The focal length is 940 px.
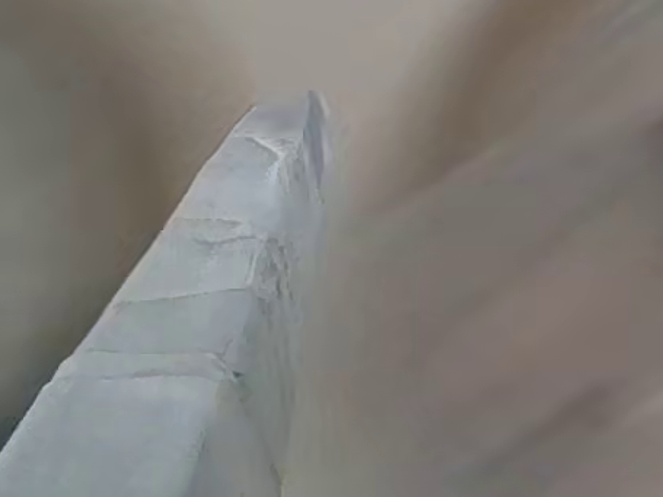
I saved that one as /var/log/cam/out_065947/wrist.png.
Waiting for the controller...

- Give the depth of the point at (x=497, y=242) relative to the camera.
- Approximately 9.9 inches.
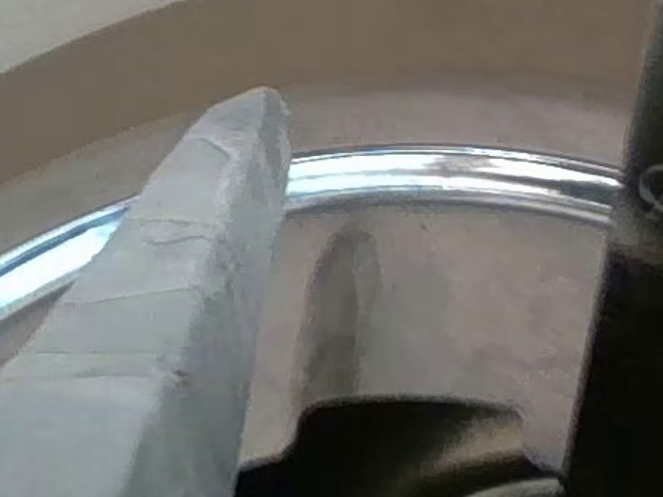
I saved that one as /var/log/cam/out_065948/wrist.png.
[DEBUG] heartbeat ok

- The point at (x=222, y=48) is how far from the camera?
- Roughly 6.2 inches from the viewpoint.
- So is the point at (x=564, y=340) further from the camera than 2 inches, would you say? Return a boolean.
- True
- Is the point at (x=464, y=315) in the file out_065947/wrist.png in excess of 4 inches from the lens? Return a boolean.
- True
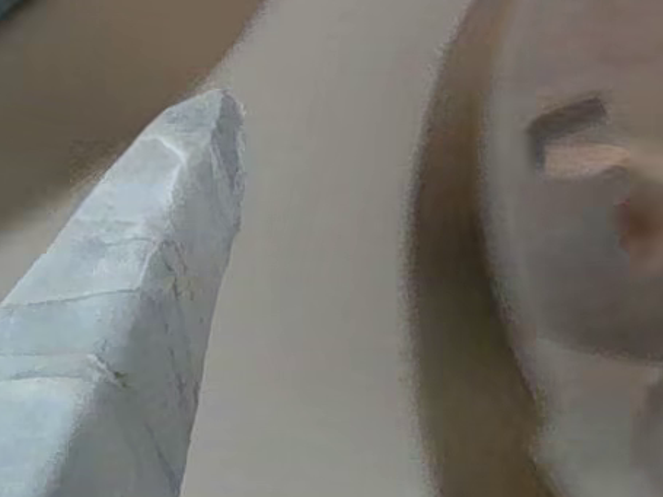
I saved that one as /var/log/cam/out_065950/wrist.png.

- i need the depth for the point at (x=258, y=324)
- Roughly 7.9 inches from the viewpoint.
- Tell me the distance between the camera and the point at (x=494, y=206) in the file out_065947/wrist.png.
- Approximately 10.1 inches.
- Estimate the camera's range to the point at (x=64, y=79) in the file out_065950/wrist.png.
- Depth: 8.2 inches.
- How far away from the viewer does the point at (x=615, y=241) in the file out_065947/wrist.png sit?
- Estimated at 9.5 inches.
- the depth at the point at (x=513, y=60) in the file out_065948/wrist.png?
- I'd say 5.4 inches.
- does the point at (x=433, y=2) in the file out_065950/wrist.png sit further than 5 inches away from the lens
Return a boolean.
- True
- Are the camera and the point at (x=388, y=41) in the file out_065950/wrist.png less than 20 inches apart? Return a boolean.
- True
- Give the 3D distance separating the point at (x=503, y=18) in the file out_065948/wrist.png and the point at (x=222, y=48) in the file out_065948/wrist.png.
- I get 1.8 inches.
